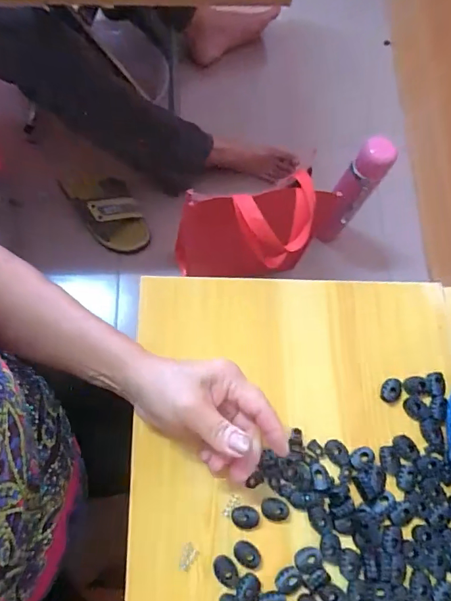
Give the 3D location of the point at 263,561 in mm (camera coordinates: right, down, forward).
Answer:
(29, 211, 349)

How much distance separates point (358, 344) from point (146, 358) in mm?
243

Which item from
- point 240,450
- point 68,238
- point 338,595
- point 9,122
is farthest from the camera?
point 68,238

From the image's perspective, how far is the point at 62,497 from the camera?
371mm

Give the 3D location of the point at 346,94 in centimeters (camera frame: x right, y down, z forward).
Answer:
(40.1, -69.1, 154.5)

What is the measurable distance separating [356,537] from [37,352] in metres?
0.31

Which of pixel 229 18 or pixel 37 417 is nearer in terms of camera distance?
pixel 37 417

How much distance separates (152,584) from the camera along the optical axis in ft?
1.10

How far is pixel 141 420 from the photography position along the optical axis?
1.205ft

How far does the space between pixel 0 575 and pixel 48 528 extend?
0.412 ft

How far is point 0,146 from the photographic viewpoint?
32.76 inches

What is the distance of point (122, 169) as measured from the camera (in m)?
0.91

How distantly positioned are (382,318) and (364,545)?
0.21m

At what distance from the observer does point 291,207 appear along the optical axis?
707 millimetres

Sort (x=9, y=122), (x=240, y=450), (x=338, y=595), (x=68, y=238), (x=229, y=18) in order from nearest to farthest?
(x=240, y=450), (x=338, y=595), (x=9, y=122), (x=68, y=238), (x=229, y=18)

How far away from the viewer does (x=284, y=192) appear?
705 mm

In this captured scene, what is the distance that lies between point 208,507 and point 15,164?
789 mm

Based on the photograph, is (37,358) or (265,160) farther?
(265,160)

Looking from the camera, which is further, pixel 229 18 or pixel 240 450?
pixel 229 18

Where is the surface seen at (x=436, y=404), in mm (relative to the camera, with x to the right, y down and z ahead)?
(187, 95, 408)

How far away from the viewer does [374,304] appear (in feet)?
1.48

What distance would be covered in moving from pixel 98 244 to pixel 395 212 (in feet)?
2.47

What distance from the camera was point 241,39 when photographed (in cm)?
119.0
